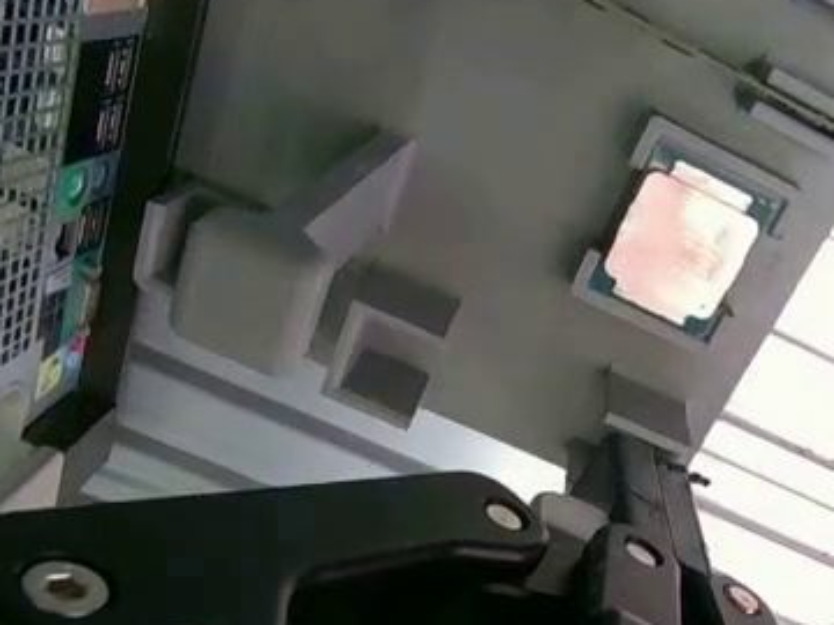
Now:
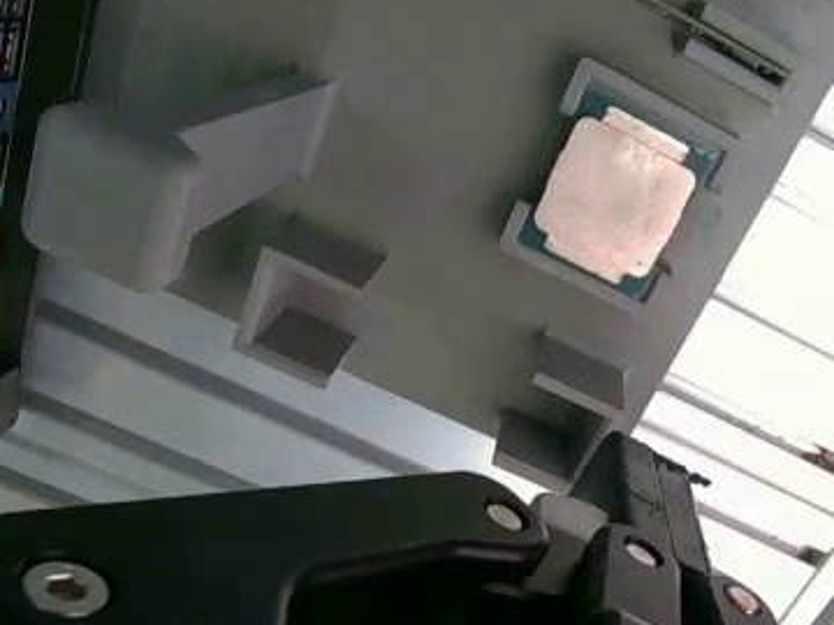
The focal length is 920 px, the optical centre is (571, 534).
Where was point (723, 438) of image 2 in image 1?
[778, 462]
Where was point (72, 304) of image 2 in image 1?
[163, 348]
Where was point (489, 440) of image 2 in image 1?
[559, 471]
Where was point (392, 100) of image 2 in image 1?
[468, 156]
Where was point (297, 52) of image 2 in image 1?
[379, 114]
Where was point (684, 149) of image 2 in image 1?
[748, 199]
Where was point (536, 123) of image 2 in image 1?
[606, 176]
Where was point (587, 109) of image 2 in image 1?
[656, 164]
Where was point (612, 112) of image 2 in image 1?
[680, 166]
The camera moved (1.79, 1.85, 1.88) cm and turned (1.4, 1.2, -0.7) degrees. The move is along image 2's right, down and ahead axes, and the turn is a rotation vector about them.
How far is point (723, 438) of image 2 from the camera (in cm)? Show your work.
Match in image 1: (778, 462)
Lens distortion: small
Without the rotation = (778, 462) rotated by (-1.4, -1.2, 0.7) degrees = (758, 487)
Shift in y = 487 - 438 = 49 px
Pixels from centre = 487 - 534 = -47 px
Depth = (focal length * move down - pixels from centre * move ahead) / shift = (920 * 1.85 - (-47) * 1.88) / 49 = (1702 - (-88.36)) / 49 = 1790.36 / 49 = 36.5 cm
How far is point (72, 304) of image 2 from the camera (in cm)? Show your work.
Match in image 1: (163, 348)
Lens distortion: small
Without the rotation = (163, 348) rotated by (-1.4, -1.2, 0.7) degrees = (144, 365)
Shift in x = 144 - 72 = 72 px
Pixels from centre = 144 - 571 = -427 px
Depth = (focal length * move right - pixels from centre * move ahead) / shift = (920 * 1.79 - (-427) * 1.88) / 72 = (1646.8 - (-802.76)) / 72 = 2449.56 / 72 = 34.0 cm
